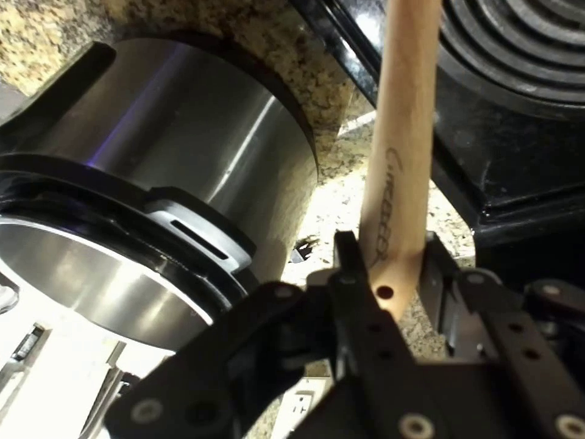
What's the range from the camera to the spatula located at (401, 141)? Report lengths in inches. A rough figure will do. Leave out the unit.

6

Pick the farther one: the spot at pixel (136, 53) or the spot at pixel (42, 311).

spot at pixel (42, 311)

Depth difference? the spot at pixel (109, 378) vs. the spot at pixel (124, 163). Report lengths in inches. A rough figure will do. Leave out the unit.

24

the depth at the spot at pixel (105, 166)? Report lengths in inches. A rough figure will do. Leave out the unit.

11

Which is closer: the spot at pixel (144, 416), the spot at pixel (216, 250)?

spot at pixel (144, 416)

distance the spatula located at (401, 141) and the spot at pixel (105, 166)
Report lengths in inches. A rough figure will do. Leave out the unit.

8

